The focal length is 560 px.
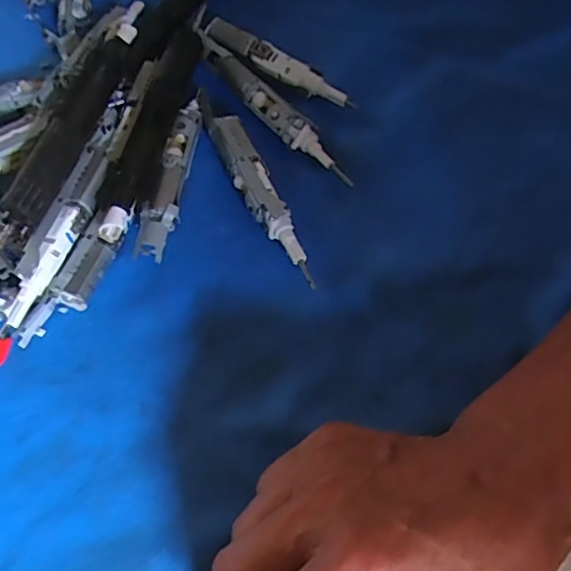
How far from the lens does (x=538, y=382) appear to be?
0.235 meters

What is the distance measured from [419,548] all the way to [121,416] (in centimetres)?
15.4

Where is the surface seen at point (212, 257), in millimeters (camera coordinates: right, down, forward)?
(-40, -15, 312)

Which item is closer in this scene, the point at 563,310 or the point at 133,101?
the point at 563,310

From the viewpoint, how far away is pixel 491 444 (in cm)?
22.0

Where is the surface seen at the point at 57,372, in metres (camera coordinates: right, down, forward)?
(-0.115, 0.044, 0.283)

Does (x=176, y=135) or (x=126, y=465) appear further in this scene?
(x=176, y=135)

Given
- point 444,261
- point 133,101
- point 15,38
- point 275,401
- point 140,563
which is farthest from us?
point 15,38

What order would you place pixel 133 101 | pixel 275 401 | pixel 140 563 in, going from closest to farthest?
pixel 140 563 < pixel 275 401 < pixel 133 101

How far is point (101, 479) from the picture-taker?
0.258 m

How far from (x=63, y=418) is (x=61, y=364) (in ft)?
0.093

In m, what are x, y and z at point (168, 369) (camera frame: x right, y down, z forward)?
(-0.059, 0.042, 0.283)

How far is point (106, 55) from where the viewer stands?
0.338m

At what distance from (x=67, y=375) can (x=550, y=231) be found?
268 mm

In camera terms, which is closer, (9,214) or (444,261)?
(9,214)

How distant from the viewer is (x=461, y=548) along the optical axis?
0.186 metres

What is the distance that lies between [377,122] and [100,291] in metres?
0.193

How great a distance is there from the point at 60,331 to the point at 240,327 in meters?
0.094

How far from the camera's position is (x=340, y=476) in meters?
0.204

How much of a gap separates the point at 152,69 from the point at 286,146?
0.314 ft

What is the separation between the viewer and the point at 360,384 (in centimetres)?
27.5

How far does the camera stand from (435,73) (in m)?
0.368

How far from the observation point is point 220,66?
0.355 metres
